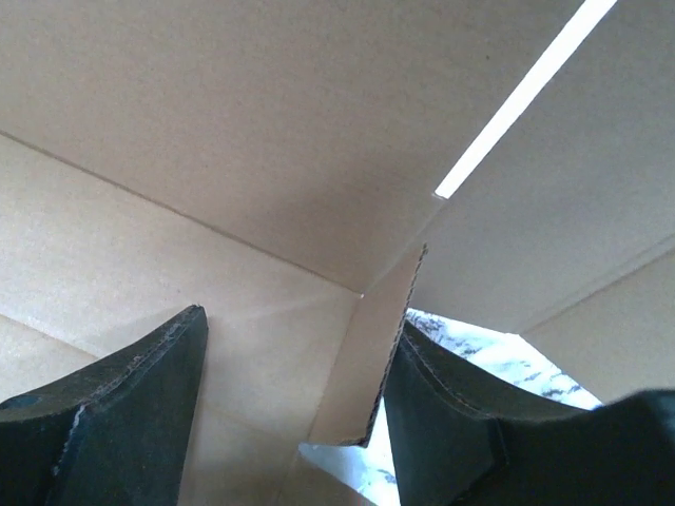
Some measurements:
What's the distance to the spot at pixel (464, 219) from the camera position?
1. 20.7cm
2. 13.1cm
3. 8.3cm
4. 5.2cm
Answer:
2. 13.1cm
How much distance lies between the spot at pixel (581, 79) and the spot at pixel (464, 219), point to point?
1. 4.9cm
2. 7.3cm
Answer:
1. 4.9cm
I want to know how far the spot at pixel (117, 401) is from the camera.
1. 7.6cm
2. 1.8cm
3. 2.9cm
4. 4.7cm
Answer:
1. 7.6cm
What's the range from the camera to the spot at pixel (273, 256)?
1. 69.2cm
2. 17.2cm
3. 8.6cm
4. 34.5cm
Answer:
2. 17.2cm
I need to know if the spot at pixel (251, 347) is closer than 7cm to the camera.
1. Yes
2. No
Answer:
2. No
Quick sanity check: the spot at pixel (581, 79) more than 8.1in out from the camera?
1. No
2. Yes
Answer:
1. No
